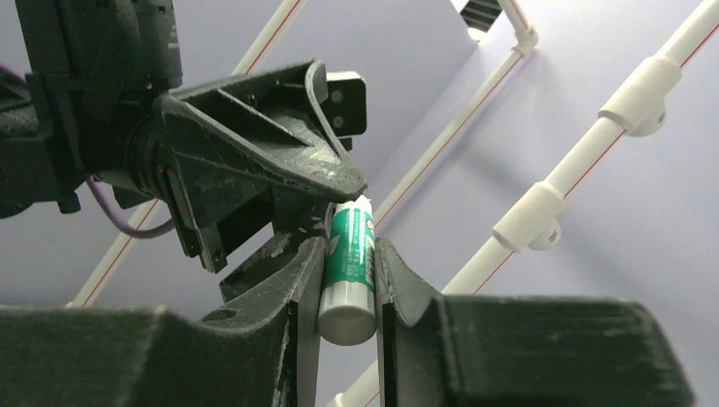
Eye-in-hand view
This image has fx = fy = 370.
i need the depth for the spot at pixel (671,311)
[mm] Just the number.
459
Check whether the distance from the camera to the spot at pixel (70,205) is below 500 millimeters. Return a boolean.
true
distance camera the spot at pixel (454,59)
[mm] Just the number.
808
